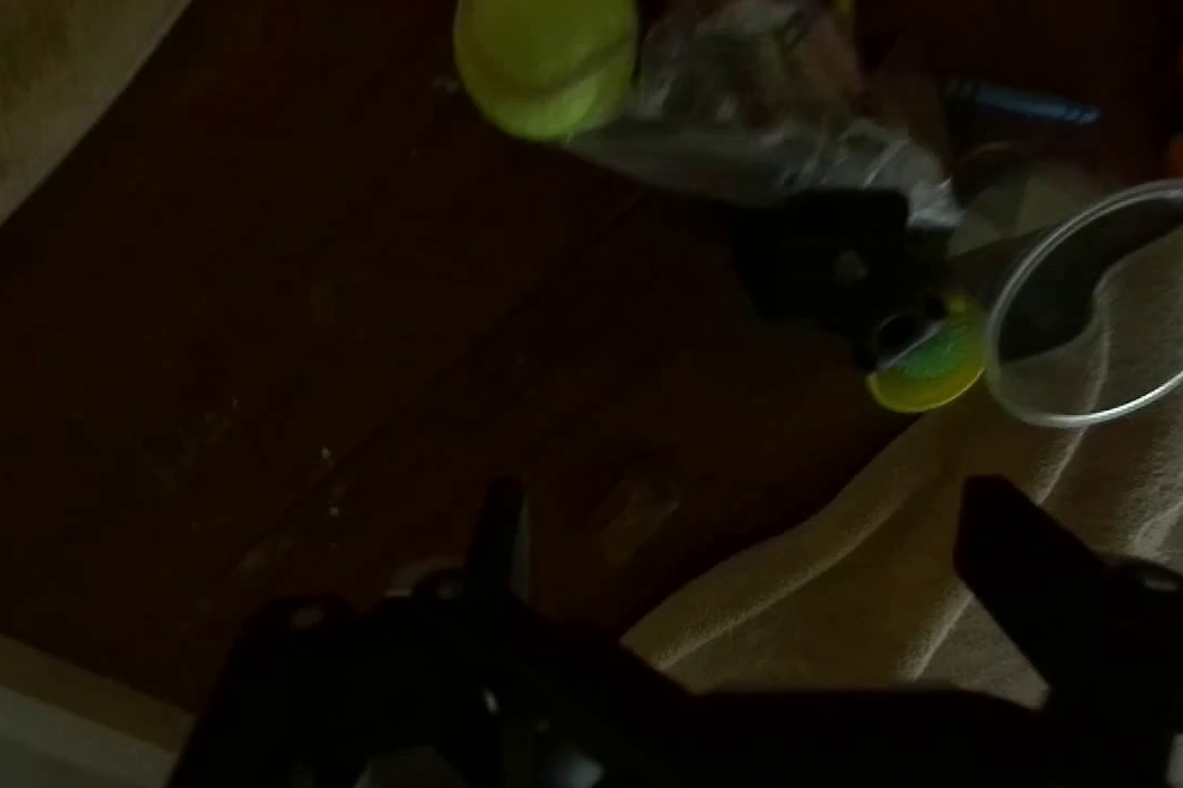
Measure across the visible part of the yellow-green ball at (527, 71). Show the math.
Real size ~ 6.0 cm
Endpoints: (456, 71), (633, 71)
Apparent size = 633 - 456 = 177 px
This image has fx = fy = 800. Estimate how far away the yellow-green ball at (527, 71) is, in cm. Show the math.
Distance from the camera = focal length * real size / apparent size = 800 * 6.0 / 177 = 27.1 cm
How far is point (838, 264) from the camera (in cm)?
29.7
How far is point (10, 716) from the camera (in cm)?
52.3
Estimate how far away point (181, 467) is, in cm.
41.2
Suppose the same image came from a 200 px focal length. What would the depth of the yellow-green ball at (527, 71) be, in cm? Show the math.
Distance from the camera = focal length * real size / apparent size = 200 * 6.0 / 177 = 6.8 cm
